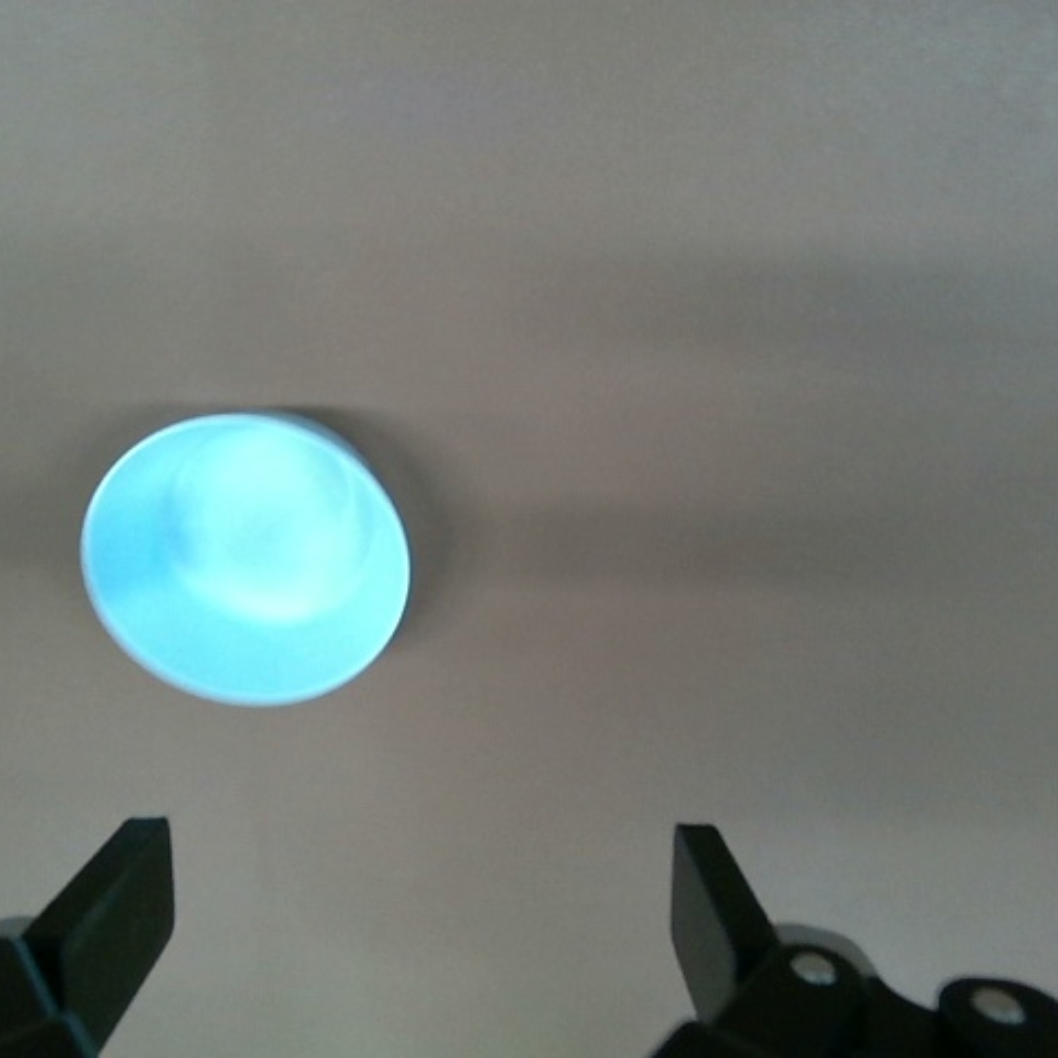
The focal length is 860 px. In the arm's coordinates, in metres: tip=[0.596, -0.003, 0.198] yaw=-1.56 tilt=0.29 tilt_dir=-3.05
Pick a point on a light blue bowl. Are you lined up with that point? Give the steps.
Light blue bowl: pixel (243, 549)
Going straight down, the gripper lands at: (440, 479)
Offset right in the picture ≈ -0.084 m
Offset up in the picture ≈ -0.029 m
Picture right, in the arm's axes = (cos(yaw), sin(yaw)) = (cos(-1.56), sin(-1.56)) = (0.011, -1.000)
Picture up, in the arm's axes = (-sin(yaw), cos(yaw)) = (1.000, 0.011)
Move = offset right × picture right + offset up × picture up = -0.084 × (0.011, -1.000) + (-0.029) × (1.000, 0.011) = (-0.030, 0.084) m
New position = tip + move = (0.596, -0.003) + (-0.030, 0.084) = (0.566, 0.081) m
Length of the move = √((-0.030)² + 0.084²) = 0.089 m
Lined up (within 0.02 m)? 0.089 ≥ 0.02, so no
